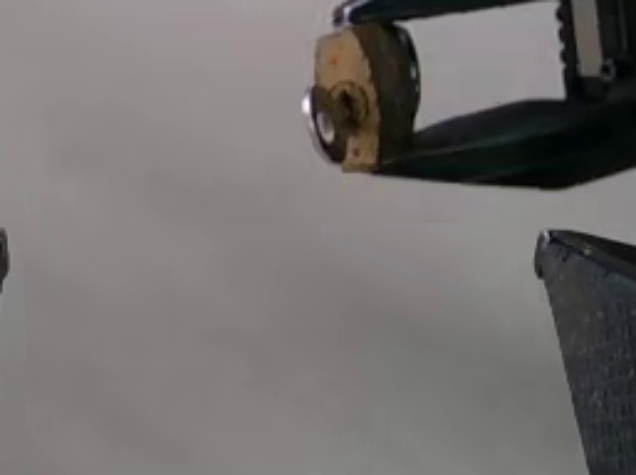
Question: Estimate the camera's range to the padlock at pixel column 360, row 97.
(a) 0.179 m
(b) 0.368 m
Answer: (a)

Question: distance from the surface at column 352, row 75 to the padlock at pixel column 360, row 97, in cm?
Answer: 0.4 cm

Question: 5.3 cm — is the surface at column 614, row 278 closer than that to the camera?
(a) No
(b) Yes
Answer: (a)

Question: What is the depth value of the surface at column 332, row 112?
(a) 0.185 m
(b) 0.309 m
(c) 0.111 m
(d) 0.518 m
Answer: (a)

